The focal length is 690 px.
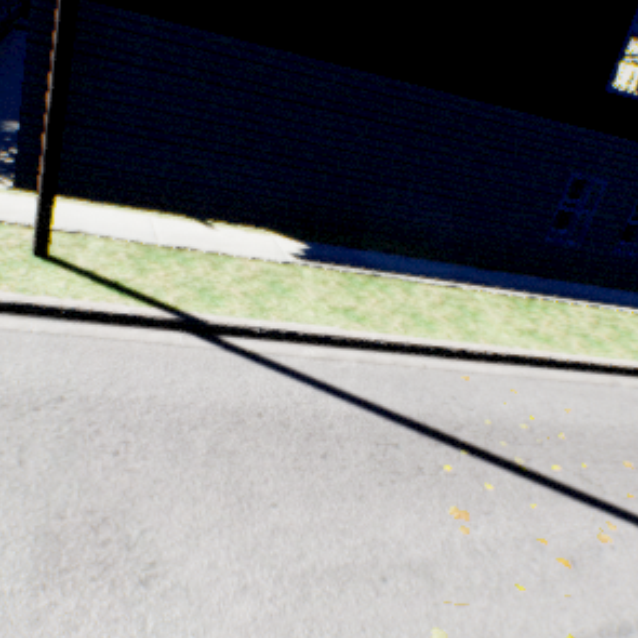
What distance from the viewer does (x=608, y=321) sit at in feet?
35.0

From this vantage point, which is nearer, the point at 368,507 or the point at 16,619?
the point at 16,619

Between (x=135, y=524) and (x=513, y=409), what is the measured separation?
4.30 m

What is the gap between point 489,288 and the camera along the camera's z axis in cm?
1063

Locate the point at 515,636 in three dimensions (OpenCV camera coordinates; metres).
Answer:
(1.17, 1.91, 4.18)

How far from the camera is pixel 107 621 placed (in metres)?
3.50

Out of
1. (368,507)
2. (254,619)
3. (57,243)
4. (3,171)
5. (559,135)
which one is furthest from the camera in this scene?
(559,135)

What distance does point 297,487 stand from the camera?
4.96 m

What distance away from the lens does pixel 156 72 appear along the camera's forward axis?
1180 cm

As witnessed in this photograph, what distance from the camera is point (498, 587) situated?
4550 mm

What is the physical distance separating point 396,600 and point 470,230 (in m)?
11.9

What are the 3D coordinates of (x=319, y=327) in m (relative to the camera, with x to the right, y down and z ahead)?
(-0.01, 0.10, 7.48)

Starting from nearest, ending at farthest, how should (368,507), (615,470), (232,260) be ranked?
(368,507), (615,470), (232,260)

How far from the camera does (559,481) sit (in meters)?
6.04

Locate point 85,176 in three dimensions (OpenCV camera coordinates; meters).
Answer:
(-4.17, -2.53, 12.18)

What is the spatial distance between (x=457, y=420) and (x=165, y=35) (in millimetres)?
8542

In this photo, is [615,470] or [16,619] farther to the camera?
[615,470]

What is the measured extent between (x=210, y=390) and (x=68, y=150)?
777 cm

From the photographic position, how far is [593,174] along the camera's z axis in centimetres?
1546

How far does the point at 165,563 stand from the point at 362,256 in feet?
23.2

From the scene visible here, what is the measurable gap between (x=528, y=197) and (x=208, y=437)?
11.9m

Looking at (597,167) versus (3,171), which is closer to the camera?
(3,171)

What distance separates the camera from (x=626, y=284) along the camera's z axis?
17.2 m
